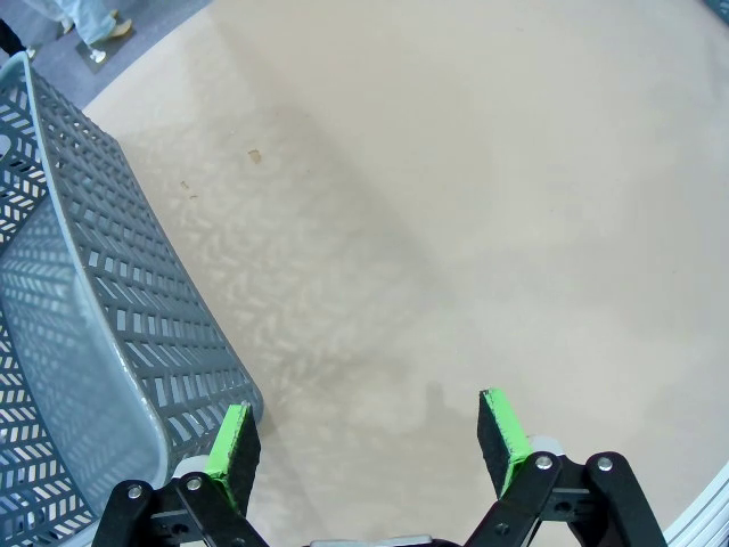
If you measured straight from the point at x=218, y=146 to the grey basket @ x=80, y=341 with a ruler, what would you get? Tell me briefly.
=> Somewhere around 19.1 centimetres.
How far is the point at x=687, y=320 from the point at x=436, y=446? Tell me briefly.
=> Around 19.5 centimetres.
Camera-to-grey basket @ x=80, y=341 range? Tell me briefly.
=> 27.4 centimetres.
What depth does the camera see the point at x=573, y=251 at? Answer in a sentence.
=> That's 24.1 centimetres.
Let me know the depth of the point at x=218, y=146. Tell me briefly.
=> Somewhere near 28.6 centimetres.
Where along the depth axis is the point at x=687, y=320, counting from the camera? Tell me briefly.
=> Close to 22.2 centimetres.
